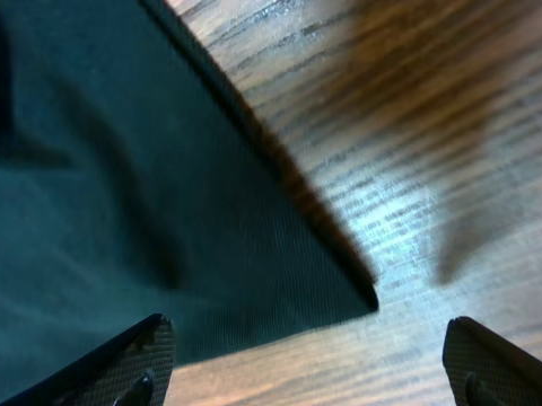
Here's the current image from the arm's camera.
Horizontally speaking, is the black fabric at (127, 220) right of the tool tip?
no
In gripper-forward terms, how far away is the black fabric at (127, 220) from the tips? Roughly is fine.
2 cm
